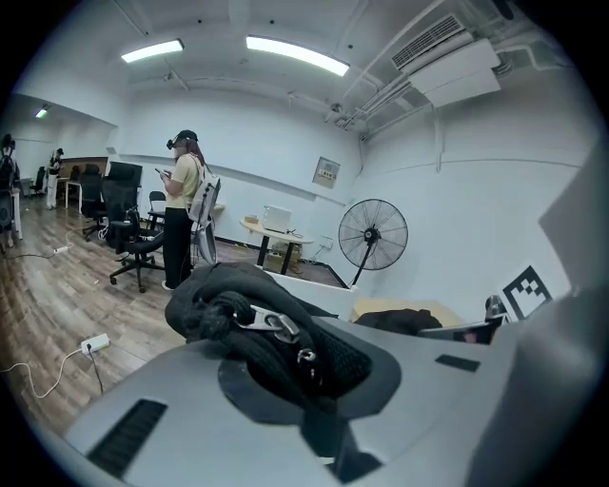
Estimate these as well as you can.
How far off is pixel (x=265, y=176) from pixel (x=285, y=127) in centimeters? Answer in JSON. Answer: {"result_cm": 107}
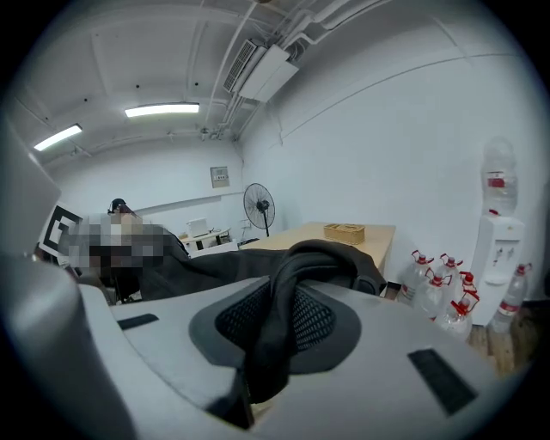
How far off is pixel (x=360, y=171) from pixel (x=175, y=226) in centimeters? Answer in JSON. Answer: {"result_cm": 388}
